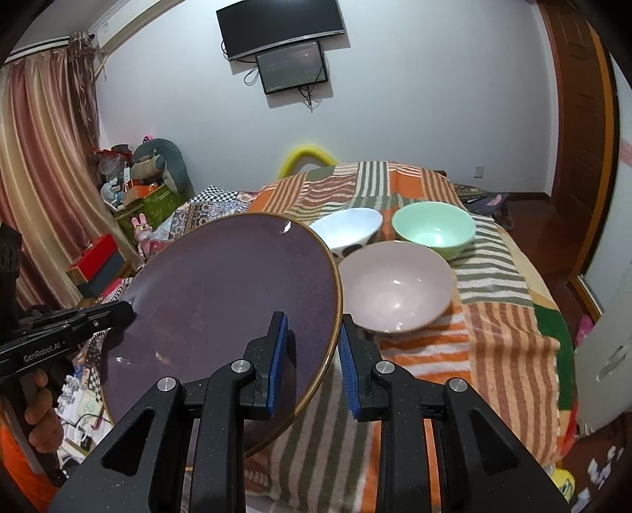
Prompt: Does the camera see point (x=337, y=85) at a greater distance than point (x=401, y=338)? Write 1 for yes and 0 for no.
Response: 1

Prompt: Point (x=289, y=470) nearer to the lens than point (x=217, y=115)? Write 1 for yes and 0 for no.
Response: 1

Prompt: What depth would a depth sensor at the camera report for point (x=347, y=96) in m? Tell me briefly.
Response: Roughly 1.28 metres from the viewpoint.

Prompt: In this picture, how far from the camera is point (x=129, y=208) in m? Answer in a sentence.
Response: I'd say 1.34 metres.

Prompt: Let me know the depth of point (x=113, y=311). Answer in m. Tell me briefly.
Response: Estimated at 0.15 metres.

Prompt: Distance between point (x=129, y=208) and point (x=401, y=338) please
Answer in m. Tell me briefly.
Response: roughly 1.80 metres

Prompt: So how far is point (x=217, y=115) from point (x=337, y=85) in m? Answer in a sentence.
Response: I get 0.85 metres.

